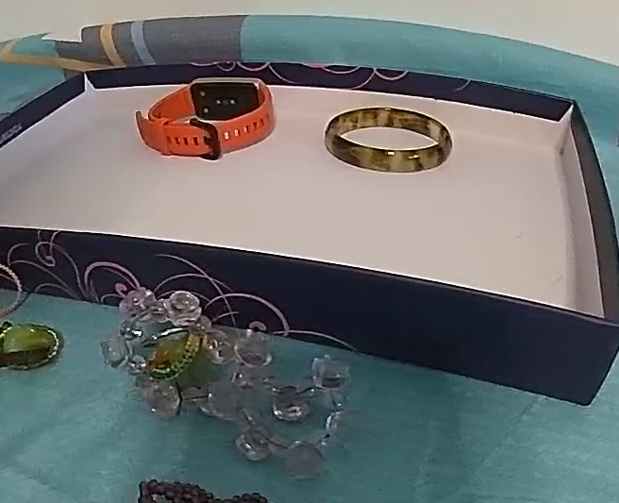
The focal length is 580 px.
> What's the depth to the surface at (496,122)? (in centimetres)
29.4 cm.
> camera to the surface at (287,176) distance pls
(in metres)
0.261 m.
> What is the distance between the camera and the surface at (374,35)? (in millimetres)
362 mm.
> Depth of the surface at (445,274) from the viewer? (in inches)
7.9 in.
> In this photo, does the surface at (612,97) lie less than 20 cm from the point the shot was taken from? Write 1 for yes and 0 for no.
0
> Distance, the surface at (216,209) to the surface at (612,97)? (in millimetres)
253 mm.
